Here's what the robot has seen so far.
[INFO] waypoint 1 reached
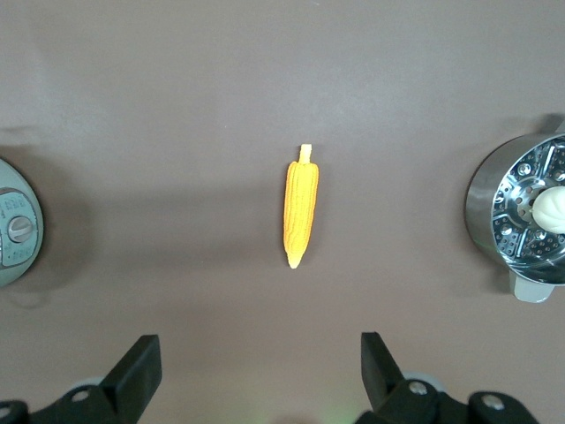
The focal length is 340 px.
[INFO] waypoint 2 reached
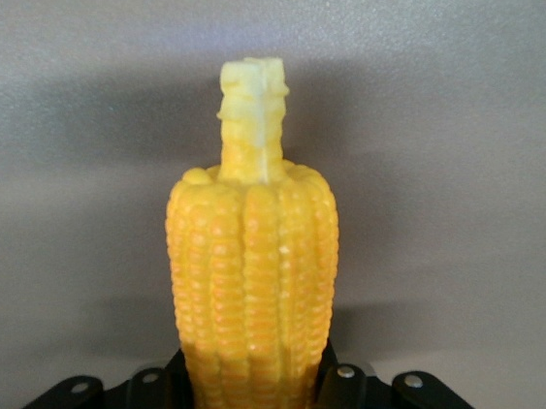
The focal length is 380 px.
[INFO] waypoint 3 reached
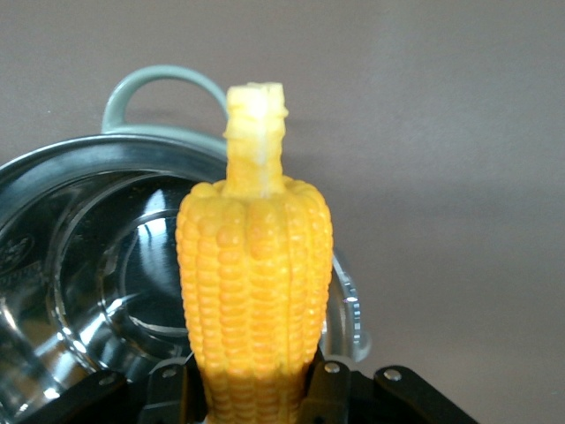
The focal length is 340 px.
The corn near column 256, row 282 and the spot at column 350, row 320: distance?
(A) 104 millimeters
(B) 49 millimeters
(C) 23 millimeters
(A)
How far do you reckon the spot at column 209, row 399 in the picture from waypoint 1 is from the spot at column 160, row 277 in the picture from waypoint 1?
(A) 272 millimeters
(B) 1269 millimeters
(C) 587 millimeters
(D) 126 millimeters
(A)
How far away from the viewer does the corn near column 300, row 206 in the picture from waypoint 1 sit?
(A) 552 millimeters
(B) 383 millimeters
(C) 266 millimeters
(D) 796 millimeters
(A)
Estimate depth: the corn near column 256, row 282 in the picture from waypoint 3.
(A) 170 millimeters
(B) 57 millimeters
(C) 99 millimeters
(C)
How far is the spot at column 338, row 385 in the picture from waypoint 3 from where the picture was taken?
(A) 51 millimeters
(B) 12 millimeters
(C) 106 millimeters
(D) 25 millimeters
(C)
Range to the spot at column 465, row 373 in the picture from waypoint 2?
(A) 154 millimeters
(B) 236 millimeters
(A)
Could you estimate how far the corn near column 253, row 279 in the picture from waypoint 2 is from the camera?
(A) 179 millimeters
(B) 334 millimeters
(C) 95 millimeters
(C)
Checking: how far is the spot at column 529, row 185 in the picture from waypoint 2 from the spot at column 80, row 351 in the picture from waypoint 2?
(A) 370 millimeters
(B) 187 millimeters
(B)
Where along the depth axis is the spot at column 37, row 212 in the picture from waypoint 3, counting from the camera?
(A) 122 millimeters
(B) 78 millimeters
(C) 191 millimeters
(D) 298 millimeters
(C)
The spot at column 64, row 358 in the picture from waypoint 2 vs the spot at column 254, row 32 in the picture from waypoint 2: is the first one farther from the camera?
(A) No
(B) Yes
(B)
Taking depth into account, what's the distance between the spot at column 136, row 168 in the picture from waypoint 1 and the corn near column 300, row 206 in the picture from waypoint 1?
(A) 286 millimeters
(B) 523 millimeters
(A)
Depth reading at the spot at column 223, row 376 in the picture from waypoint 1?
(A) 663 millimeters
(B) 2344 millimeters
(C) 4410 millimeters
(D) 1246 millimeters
(A)
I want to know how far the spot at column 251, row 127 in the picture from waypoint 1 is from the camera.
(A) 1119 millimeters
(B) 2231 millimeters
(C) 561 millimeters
(C)
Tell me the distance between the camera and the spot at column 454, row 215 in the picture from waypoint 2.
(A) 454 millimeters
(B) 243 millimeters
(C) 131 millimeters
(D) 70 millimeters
(C)
